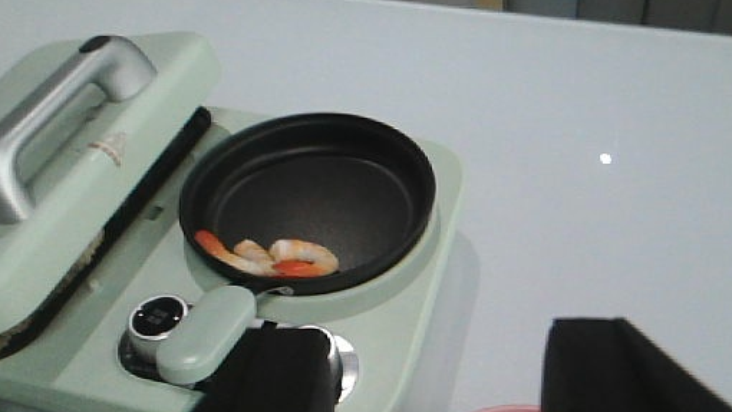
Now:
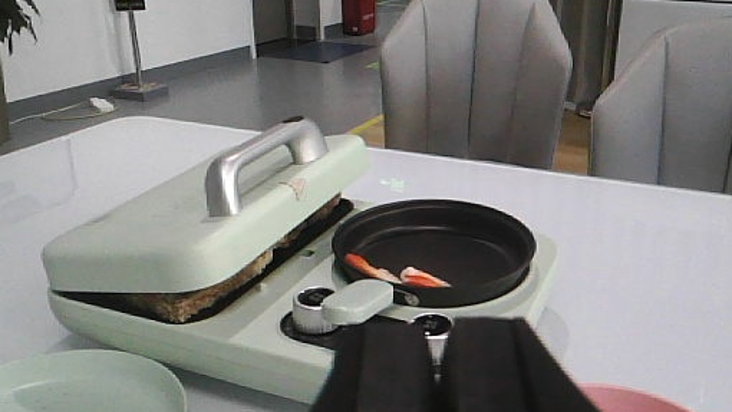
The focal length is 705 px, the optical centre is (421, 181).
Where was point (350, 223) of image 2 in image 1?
[203, 166]
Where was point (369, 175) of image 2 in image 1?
[241, 32]
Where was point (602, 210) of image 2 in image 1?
[517, 64]
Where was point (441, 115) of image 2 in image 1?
out of view
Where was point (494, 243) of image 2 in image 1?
[388, 166]
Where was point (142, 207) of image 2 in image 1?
out of view
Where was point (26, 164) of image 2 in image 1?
out of view
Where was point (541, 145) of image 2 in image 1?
out of view
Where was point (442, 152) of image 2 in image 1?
out of view
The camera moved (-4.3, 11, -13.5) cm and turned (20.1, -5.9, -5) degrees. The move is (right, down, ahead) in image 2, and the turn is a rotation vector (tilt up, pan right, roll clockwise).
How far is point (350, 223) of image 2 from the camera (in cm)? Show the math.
Same point in image 1: (203, 166)
Lens distortion: small
With the camera's turn undone = (203, 166) rotated by (-20.1, 5.9, 5) degrees = (263, 402)
Shift in y = 402 - 223 = 179 px
Pixels from centre = 402 - 181 = 221 px
Depth = (focal length × move down - pixels from centre × move ahead) / shift = (705 × 11 - 221 × (-13.5)) / 179 = (7755 - (-2983.5)) / 179 = 10738.5 / 179 = 60.0 cm
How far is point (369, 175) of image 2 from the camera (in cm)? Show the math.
Same point in image 1: (241, 32)
Lens distortion: small
With the camera's turn undone = (241, 32) rotated by (-20.1, 5.9, 5) degrees = (322, 271)
Shift in y = 271 - 175 = 96 px
Pixels from centre = 271 - 181 = 90 px
Depth = (focal length × move down - pixels from centre × move ahead) / shift = (705 × 11 - 90 × (-13.5)) / 96 = (7755 - (-1215)) / 96 = 8970 / 96 = 93.4 cm
